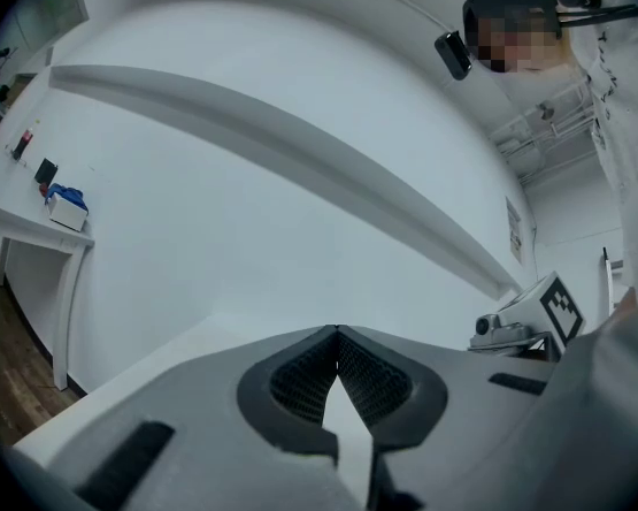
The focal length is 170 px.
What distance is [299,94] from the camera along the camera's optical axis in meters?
0.515

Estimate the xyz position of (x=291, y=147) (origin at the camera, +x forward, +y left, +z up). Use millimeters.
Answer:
(650, 123, 449)

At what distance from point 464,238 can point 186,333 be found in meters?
1.156

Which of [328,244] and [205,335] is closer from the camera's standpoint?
[205,335]

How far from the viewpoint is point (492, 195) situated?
0.855 m

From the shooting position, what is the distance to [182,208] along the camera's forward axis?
524 millimetres

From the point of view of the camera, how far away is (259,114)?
0.535 m

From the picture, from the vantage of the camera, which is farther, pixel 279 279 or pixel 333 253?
pixel 333 253

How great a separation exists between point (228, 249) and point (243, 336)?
284mm

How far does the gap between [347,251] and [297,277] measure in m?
0.220

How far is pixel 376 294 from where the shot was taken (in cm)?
68.4

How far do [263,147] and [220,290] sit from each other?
1.862 feet

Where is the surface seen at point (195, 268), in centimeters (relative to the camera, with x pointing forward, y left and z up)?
(52.3, 41.0, -4.9)

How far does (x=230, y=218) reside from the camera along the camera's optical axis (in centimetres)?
56.8

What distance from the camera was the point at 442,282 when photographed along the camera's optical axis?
2.602ft

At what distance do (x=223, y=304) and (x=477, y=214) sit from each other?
1277mm

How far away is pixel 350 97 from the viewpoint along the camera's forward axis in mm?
585

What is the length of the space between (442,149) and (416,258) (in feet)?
2.113

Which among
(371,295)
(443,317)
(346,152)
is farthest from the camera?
(443,317)

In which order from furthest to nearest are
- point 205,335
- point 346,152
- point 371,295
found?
point 371,295
point 346,152
point 205,335

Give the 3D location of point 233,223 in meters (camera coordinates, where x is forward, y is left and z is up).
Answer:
(0.571, 0.297, 0.106)

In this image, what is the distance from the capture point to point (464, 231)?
2.214 ft
